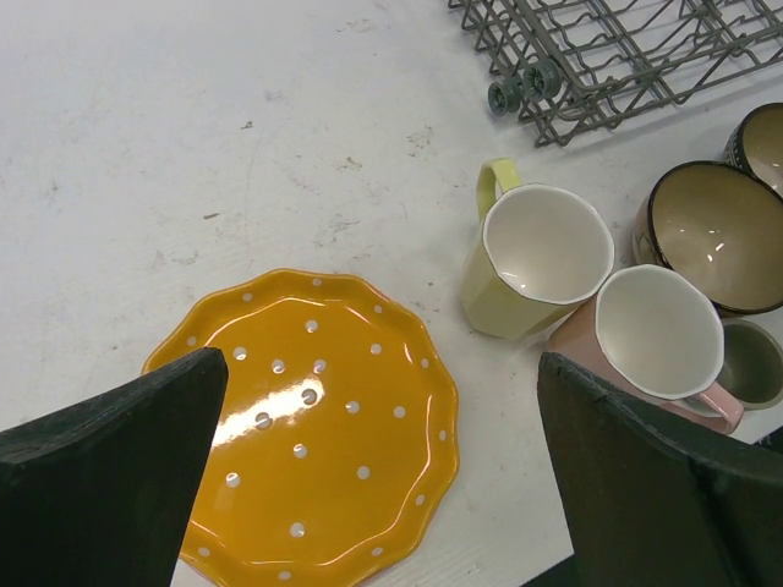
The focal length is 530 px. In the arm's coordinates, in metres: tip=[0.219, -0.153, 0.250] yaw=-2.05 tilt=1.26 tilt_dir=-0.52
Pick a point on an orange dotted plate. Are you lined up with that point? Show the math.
Orange dotted plate: at (334, 459)
Going straight down, the gripper lands at: (349, 438)
Offset right in the picture ≈ -0.008 m
Offset up in the picture ≈ -0.012 m
Picture right, in the arm's axes = (cos(yaw), sin(yaw)) = (cos(-2.05), sin(-2.05)) = (-0.461, -0.887)
Picture up, in the arm's axes = (-sin(yaw), cos(yaw)) = (0.887, -0.461)
Move = offset right × picture right + offset up × picture up = -0.008 × (-0.461, -0.887) + (-0.012) × (0.887, -0.461) = (-0.007, 0.013) m
New position = tip + move = (0.219, -0.153) + (-0.007, 0.013) = (0.212, -0.140) m
Length of the move = √((-0.007)² + 0.013²) = 0.015 m
Lined up (within 0.02 m)? 0.015 < 0.02, so yes
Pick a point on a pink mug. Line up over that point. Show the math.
Pink mug: at (640, 335)
Going straight down, the gripper lands at: (349, 438)
Offset right in the picture ≈ 0.185 m
Offset up in the picture ≈ 0.065 m
Picture right, in the arm's axes = (cos(yaw), sin(yaw)) = (cos(-2.05), sin(-2.05)) = (-0.461, -0.887)
Picture up, in the arm's axes = (-sin(yaw), cos(yaw)) = (0.887, -0.461)
Move = offset right × picture right + offset up × picture up = 0.185 × (-0.461, -0.887) + 0.065 × (0.887, -0.461) = (-0.028, -0.194) m
New position = tip + move = (0.219, -0.153) + (-0.028, -0.194) = (0.191, -0.347) m
Length of the move = √((-0.028)² + (-0.194)²) = 0.196 m
Already lined up (within 0.02 m)? 0.196 ≥ 0.02, so no
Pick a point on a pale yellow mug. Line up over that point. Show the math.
Pale yellow mug: at (540, 263)
Going straight down, the gripper lands at: (349, 438)
Offset right in the picture ≈ 0.119 m
Offset up in the picture ≈ 0.111 m
Picture right, in the arm's axes = (cos(yaw), sin(yaw)) = (cos(-2.05), sin(-2.05)) = (-0.461, -0.887)
Picture up, in the arm's axes = (-sin(yaw), cos(yaw)) = (0.887, -0.461)
Move = offset right × picture right + offset up × picture up = 0.119 × (-0.461, -0.887) + 0.111 × (0.887, -0.461) = (0.044, -0.157) m
New position = tip + move = (0.219, -0.153) + (0.044, -0.157) = (0.263, -0.310) m
Length of the move = √(0.044² + (-0.157)²) = 0.163 m
Already lined up (within 0.02 m)? 0.163 ≥ 0.02, so no
